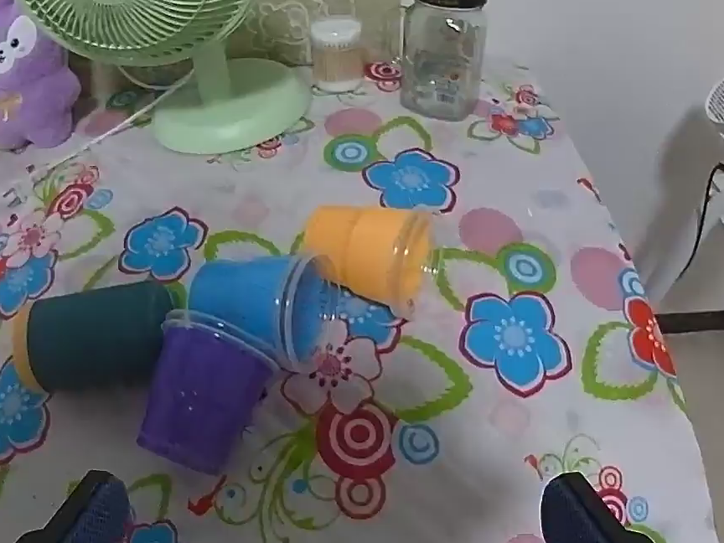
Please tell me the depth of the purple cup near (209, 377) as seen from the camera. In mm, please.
Close to 273 millimeters.

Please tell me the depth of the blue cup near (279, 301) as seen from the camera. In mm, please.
Close to 290 millimeters.

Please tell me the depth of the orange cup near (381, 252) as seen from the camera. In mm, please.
Close to 310 millimeters.

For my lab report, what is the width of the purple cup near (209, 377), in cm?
6.1 centimeters or so.

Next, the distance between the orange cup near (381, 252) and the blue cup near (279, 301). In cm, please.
I'd say 7.0 centimeters.

